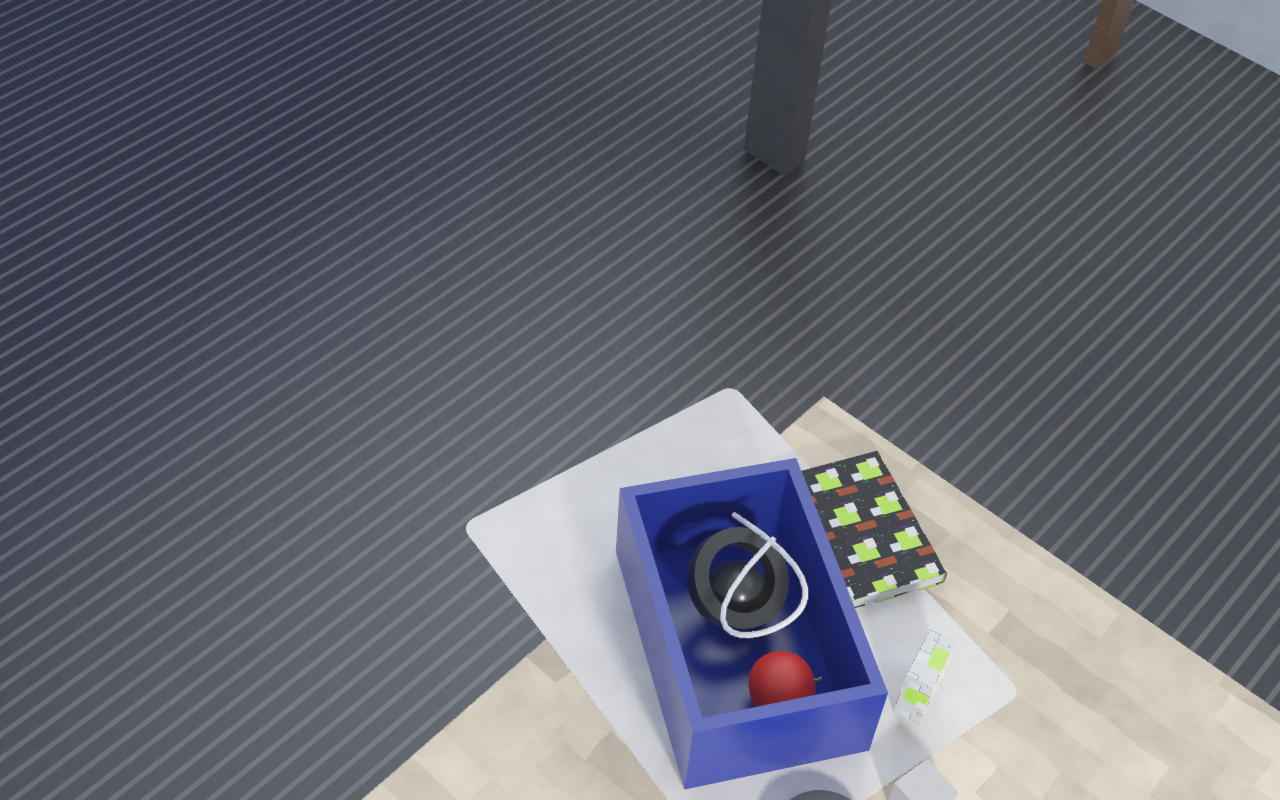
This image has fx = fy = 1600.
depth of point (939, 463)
The depth of point (939, 463) is 9.6 ft.

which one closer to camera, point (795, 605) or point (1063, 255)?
Between point (795, 605) and point (1063, 255), the one that comes first in depth is point (795, 605).

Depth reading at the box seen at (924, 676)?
From the viewpoint of this photo, the box seen at (924, 676) is 5.4 ft away.

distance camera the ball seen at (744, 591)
The camera's distance to the ball seen at (744, 591) comes out to 5.6 ft.

